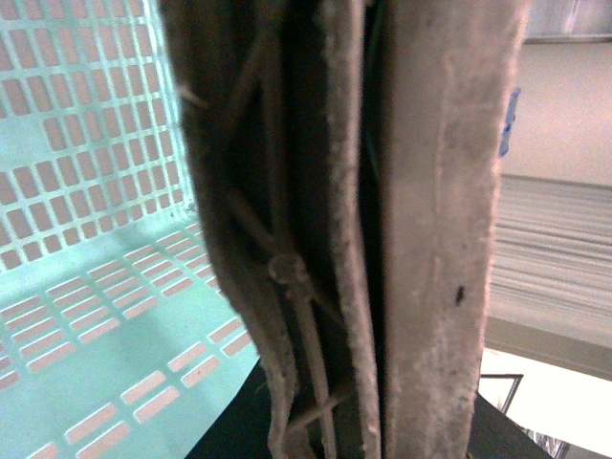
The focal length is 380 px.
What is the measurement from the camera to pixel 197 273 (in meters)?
0.311

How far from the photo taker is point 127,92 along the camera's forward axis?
30.0cm

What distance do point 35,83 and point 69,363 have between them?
0.185 meters

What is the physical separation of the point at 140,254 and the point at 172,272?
4.0 centimetres

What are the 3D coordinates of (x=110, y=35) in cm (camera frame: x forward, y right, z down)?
(27.9, -14.4, -14.7)

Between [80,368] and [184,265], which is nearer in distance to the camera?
[80,368]

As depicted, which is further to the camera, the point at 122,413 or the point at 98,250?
the point at 98,250

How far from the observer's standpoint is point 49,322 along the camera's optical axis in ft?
0.851

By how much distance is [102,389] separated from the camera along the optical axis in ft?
0.722

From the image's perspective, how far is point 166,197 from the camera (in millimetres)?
354

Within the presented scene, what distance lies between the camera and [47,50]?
9.95 inches

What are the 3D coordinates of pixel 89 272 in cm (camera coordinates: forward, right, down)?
(30.6, -17.5, 3.0)

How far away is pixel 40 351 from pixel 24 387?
2.6cm

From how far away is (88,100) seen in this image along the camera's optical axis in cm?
28.1

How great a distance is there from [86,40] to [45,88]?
0.045 m

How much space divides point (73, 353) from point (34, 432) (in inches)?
1.98

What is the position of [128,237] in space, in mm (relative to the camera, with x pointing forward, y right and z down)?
(332, -155, 2)

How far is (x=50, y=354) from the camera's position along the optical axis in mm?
238

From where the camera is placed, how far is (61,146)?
0.276 m

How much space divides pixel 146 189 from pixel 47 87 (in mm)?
106
